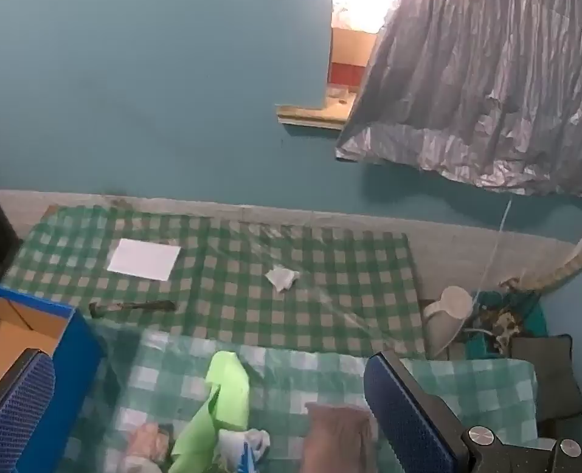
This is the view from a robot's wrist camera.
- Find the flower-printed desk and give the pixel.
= can't see any flower-printed desk
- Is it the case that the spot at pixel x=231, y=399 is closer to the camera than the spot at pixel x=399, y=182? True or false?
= true
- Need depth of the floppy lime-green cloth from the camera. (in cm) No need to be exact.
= 37
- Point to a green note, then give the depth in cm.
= not in this picture
